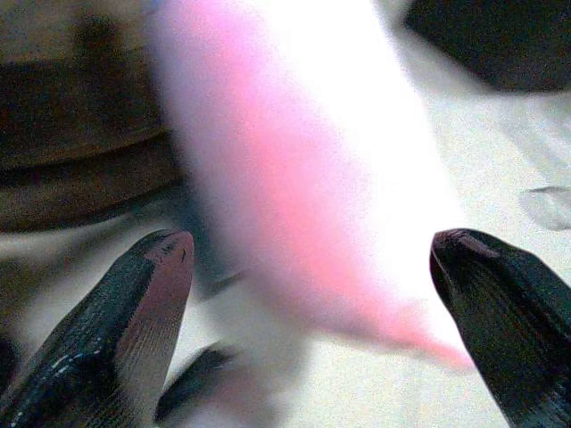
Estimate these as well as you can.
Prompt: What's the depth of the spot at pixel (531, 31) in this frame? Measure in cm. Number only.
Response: 91.3

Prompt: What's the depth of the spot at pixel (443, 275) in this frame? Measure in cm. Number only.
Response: 9.8

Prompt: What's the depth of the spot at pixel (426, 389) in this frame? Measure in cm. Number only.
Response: 59.3

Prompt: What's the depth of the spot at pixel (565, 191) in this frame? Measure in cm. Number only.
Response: 87.7

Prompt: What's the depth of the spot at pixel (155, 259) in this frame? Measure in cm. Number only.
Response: 7.7

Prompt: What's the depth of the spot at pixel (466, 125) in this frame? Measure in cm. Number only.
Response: 91.1

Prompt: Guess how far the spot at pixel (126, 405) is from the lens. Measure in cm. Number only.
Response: 6.5

